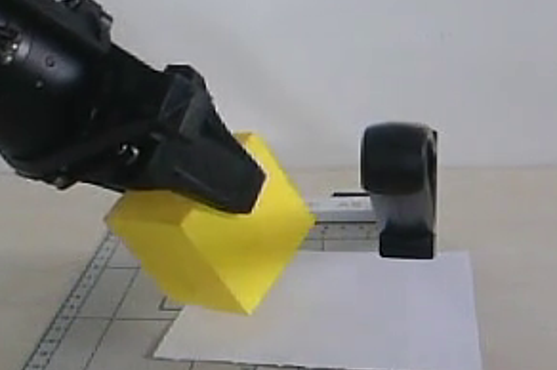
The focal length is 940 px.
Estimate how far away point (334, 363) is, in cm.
42.3
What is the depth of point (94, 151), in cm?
36.8
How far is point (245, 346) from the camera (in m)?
0.440
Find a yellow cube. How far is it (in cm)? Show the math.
Position in the image: (210, 258)
Opposite edges: (152, 277), (291, 182)
Span in pixels = √((291 - 152)² + (277 - 182)²) = 168 px
True span ≈ 8.0 cm
Distance = focal length × true span / span in pixels = 940 × 8.0 / 168 = 44.8 cm
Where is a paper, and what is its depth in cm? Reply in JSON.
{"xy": [342, 309], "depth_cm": 46.2}
